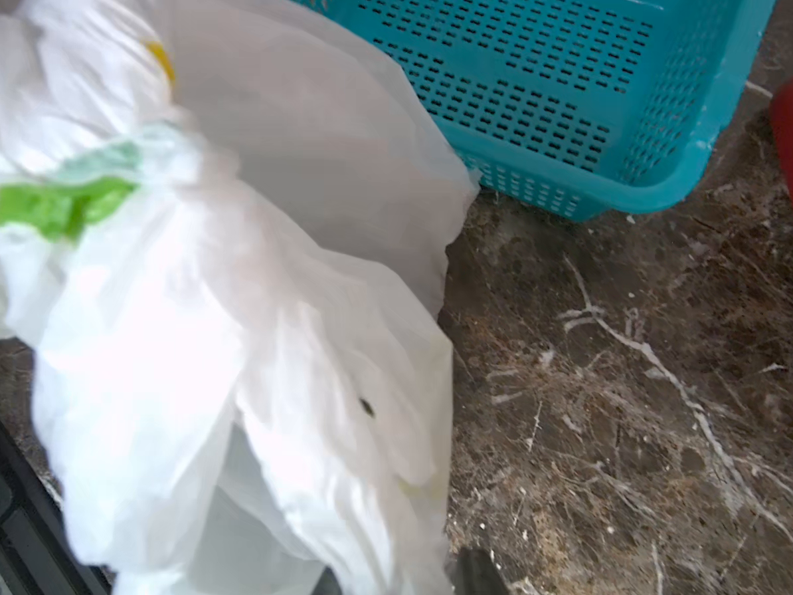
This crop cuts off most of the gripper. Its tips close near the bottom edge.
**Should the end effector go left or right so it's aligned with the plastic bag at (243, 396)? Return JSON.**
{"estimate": "left"}

